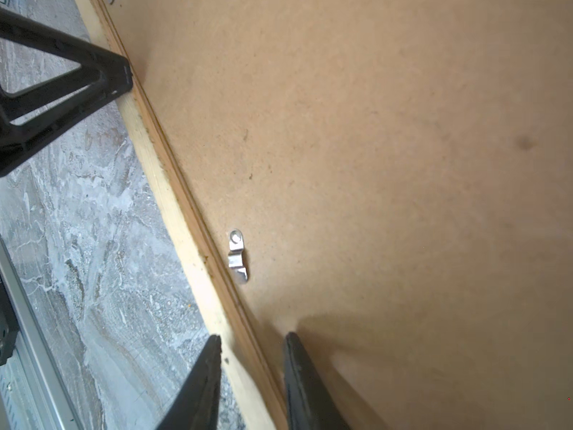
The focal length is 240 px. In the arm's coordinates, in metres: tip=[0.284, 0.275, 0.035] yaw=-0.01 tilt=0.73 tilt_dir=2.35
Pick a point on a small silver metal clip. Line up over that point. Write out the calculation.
Small silver metal clip: at (236, 256)
Going straight down, the gripper lands at: (265, 333)
Offset right in the image: about -0.014 m
Offset up in the image: about 0.030 m
Image right, in the arm's axes = (cos(yaw), sin(yaw)) = (cos(-0.01), sin(-0.01)) = (1.000, -0.010)
Image up, in the arm's axes = (-sin(yaw), cos(yaw)) = (0.010, 1.000)
Move = offset right * image right + offset up * image up = -0.014 * (1.000, -0.010) + 0.030 * (0.010, 1.000) = (-0.014, 0.030) m
Target = tip + move = (0.284, 0.275) + (-0.014, 0.030) = (0.270, 0.305) m
Length of the move = sqrt((-0.014)^2 + 0.030^2) = 0.033 m
Lined up before the move (within 0.02 m)? 0.033 >= 0.02, so no
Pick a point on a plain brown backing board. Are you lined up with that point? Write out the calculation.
Plain brown backing board: at (394, 135)
Going straight down, the gripper lands at: (265, 333)
Offset right in the image: about 0.050 m
Offset up in the image: about 0.072 m
Image right, in the arm's axes = (cos(yaw), sin(yaw)) = (cos(-0.01), sin(-0.01)) = (1.000, -0.010)
Image up, in the arm's axes = (-sin(yaw), cos(yaw)) = (0.010, 1.000)
Move = offset right * image right + offset up * image up = 0.050 * (1.000, -0.010) + 0.072 * (0.010, 1.000) = (0.051, 0.071) m
Target = tip + move = (0.284, 0.275) + (0.051, 0.071) = (0.335, 0.346) m
Length of the move = sqrt(0.051^2 + 0.071^2) = 0.087 m
Lined up (within 0.02 m)? 0.087 >= 0.02, so no
